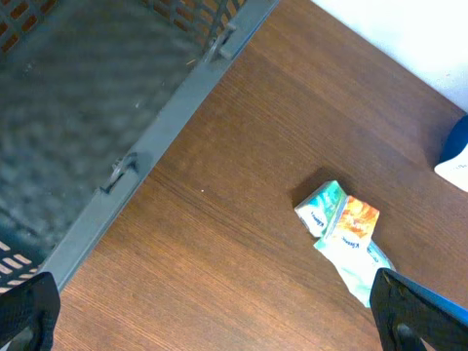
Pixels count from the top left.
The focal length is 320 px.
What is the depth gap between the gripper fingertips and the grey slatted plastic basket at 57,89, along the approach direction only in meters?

0.361 meters.

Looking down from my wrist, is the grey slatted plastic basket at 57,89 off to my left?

yes

